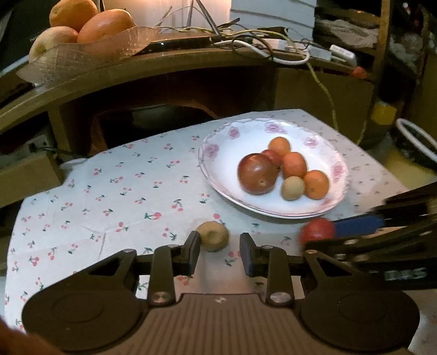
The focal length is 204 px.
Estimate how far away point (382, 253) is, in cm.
7.6
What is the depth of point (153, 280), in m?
0.069
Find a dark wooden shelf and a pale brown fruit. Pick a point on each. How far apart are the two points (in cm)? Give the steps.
Dark wooden shelf: pixel (163, 70), depth ≈ 24.6 cm
Pale brown fruit: pixel (213, 236), depth ≈ 16.5 cm
Offset in the image plane ≈ 22.1 cm
Depth offset = 24.6 − 16.5 = 8.1 cm
Distance = √(offset in the image plane² + depth offset²) = √(22.1² + 8.1²) = 23.5 cm
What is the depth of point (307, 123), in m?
0.355
